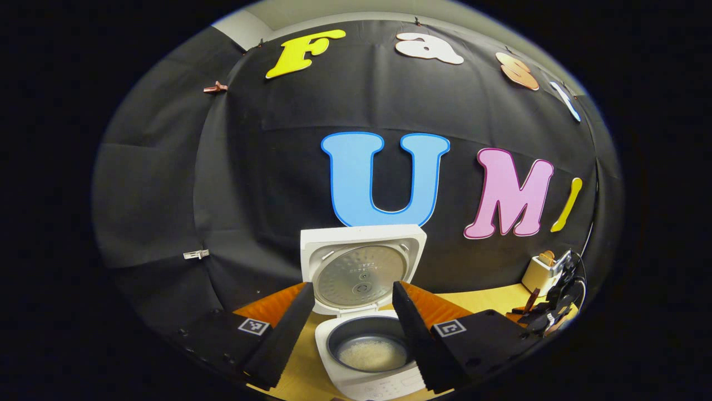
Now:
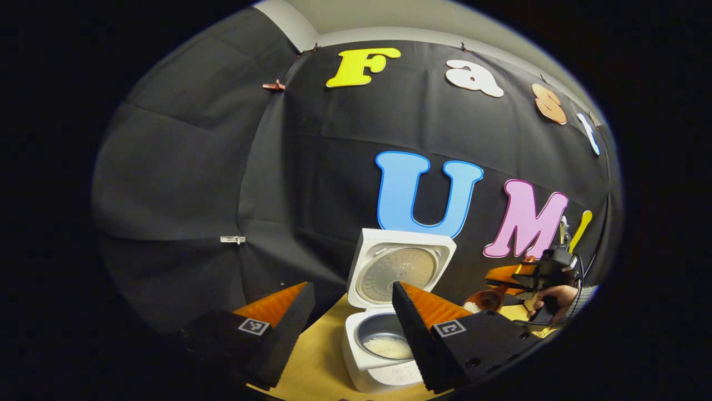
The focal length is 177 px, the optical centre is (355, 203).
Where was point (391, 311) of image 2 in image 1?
[365, 314]
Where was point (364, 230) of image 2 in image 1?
[302, 234]
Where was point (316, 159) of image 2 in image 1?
[261, 156]
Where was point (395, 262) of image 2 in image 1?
[351, 264]
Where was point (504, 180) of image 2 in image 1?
[476, 150]
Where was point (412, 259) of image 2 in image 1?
[372, 259]
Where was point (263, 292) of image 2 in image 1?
[242, 303]
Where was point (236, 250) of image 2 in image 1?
[203, 265]
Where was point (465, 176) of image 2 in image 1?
[428, 149]
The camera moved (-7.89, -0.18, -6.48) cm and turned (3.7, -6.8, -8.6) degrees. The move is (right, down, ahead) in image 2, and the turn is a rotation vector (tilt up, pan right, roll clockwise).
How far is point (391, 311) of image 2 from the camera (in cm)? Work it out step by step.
Match in image 1: (365, 314)
Lens distortion: too large to triangulate
Estimated depth ≈ 39.6 cm
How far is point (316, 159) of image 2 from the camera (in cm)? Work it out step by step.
Match in image 1: (261, 156)
Lens distortion: too large to triangulate
Estimated depth ≈ 61.7 cm
